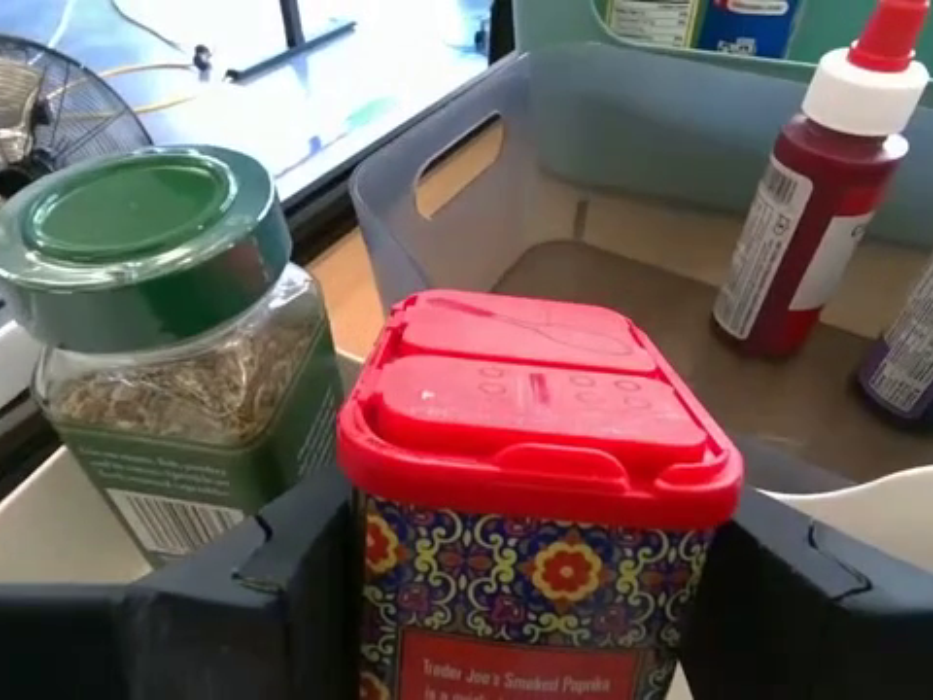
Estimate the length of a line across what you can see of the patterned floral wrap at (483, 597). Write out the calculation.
Physical size ≈ 3.8 cm
Edges: (364, 597), (691, 597)
Apparent size = 691 - 364 = 327 px
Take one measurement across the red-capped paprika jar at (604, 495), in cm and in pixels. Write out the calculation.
Physical size ≈ 4.1 cm
Edges: (360, 495), (737, 495)
Apparent size = 737 - 360 = 377 px
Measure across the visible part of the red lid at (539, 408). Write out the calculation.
Physical size ≈ 4.3 cm
Edges: (355, 392), (715, 425)
Apparent size = sqrt((715 - 355)^2 + (425 - 392)^2) = 362 px
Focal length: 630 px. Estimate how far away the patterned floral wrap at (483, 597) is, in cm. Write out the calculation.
Distance from the camera = focal length * physical size / apparent size = 630 * 3.8 / 327 = 7.3 cm
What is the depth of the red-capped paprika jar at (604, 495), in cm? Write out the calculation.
Distance from the camera = focal length * physical size / apparent size = 630 * 4.1 / 377 = 6.9 cm
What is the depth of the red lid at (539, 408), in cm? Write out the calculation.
Distance from the camera = focal length * physical size / apparent size = 630 * 4.3 / 362 = 7.5 cm
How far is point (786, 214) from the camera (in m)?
0.193
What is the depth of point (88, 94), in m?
1.284
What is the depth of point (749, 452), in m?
0.201
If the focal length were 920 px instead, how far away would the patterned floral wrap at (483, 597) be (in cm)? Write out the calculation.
Distance from the camera = focal length * physical size / apparent size = 920 * 3.8 / 327 = 10.7 cm
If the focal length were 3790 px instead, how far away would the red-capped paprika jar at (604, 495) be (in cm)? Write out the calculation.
Distance from the camera = focal length * physical size / apparent size = 3790 * 4.1 / 377 = 41.2 cm
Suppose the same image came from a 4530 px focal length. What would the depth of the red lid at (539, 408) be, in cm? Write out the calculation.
Distance from the camera = focal length * physical size / apparent size = 4530 * 4.3 / 362 = 53.8 cm
